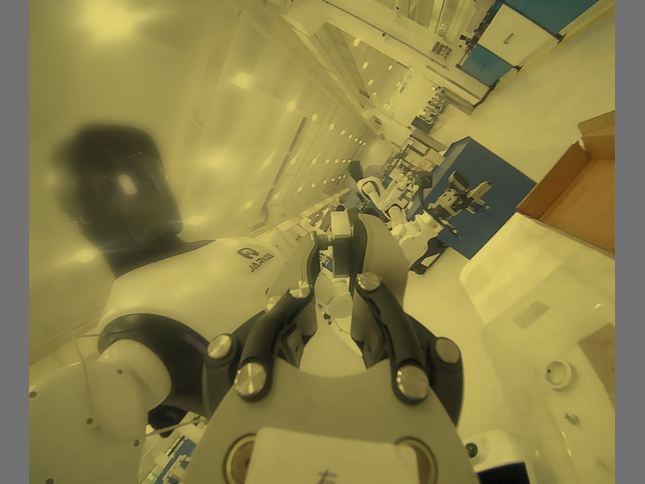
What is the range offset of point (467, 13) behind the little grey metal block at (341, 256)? Approximately 12.1 ft.
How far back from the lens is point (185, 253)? 1.2 ft.
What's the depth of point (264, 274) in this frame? About 1.2 ft from the camera.
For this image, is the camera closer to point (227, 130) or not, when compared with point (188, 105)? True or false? False
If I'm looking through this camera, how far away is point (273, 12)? Depth: 10.7 ft.
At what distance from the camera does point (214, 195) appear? It's 14.9 ft away.
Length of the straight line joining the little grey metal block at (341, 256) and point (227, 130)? Close to 15.2 ft.
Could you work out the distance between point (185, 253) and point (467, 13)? About 20.2 ft apart.
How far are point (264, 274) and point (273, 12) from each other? Approximately 15.4 ft.
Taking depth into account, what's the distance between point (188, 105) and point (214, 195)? I get 6.0 ft.
